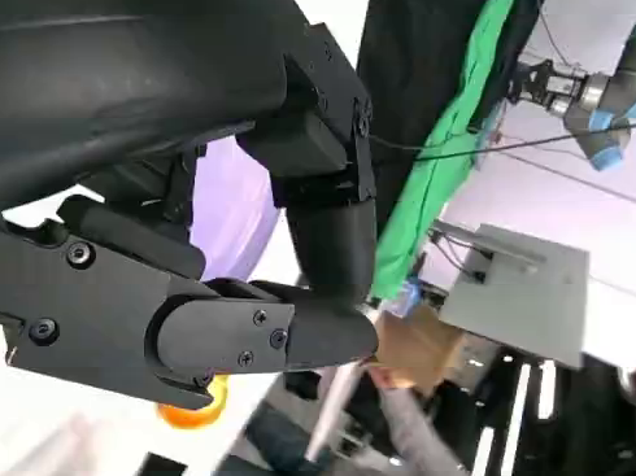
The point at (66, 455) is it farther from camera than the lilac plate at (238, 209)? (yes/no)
No.
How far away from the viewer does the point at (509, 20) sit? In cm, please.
95.4 cm from the camera.
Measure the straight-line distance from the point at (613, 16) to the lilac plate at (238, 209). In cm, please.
The distance is about 176.4 cm.
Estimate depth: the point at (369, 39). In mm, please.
779 mm or so.
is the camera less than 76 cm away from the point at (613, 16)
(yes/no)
No.
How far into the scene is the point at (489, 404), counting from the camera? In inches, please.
The point at (489, 404) sits about 222.4 in away.
